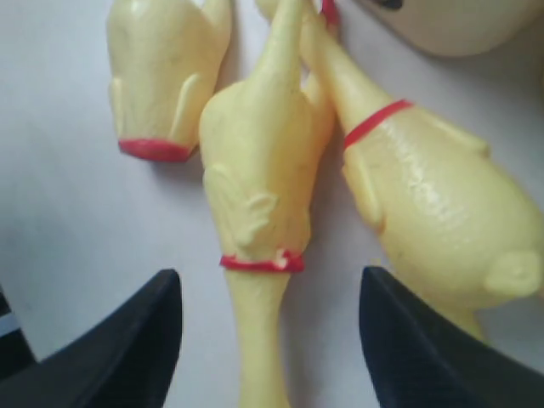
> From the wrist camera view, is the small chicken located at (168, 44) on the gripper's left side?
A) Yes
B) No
A
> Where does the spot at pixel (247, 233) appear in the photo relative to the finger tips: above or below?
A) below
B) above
B
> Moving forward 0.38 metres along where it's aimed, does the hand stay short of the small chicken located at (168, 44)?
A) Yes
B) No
B
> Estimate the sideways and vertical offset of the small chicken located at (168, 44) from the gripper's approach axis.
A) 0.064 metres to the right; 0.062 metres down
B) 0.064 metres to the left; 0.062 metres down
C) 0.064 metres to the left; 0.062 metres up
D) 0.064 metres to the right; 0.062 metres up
C
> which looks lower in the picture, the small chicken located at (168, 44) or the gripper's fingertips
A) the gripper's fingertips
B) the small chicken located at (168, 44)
A
